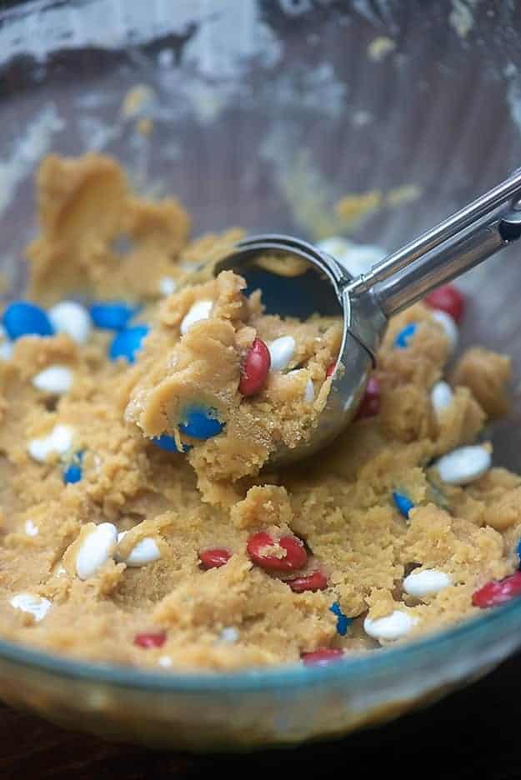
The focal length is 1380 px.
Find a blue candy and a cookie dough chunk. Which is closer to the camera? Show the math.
Blue candy: at (112, 314), depth ≈ 37.5 cm
Cookie dough chunk: at (217, 386), depth ≈ 30.1 cm
Depths: 30.1 < 37.5
Closer: cookie dough chunk
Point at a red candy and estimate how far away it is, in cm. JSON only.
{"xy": [271, 560], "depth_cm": 29.9}
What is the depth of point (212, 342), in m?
0.299
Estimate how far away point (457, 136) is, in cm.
36.8
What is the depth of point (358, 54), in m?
0.373
